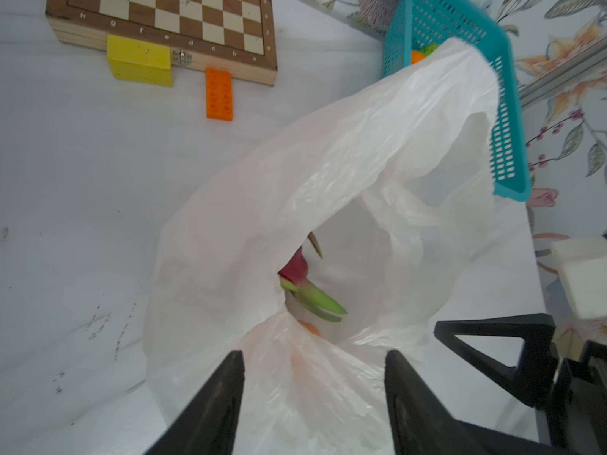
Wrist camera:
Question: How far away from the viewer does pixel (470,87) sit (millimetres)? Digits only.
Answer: 186

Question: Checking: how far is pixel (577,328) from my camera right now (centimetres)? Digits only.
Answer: 51.3

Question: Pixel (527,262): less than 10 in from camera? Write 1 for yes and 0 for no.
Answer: 0

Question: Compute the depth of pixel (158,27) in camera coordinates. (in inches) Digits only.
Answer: 11.9

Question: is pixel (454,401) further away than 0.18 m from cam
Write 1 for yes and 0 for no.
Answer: 1

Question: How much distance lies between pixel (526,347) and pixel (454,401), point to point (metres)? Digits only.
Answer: 0.265

